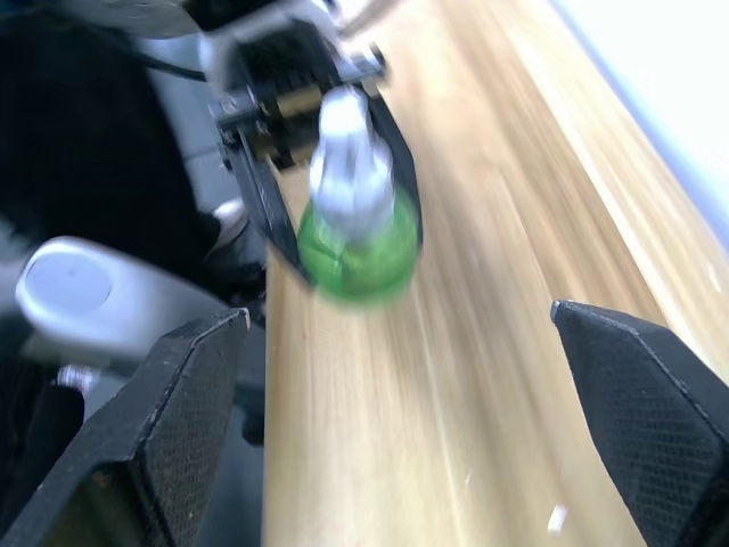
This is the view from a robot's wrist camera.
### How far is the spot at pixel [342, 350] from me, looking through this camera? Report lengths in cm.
26.4 cm from the camera.

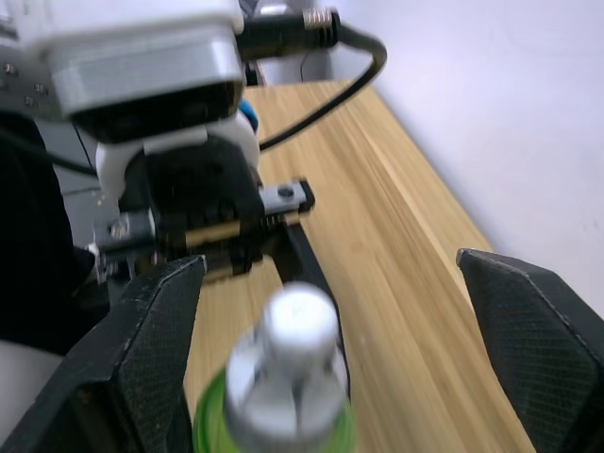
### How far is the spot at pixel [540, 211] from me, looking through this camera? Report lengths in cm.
30.5 cm from the camera.

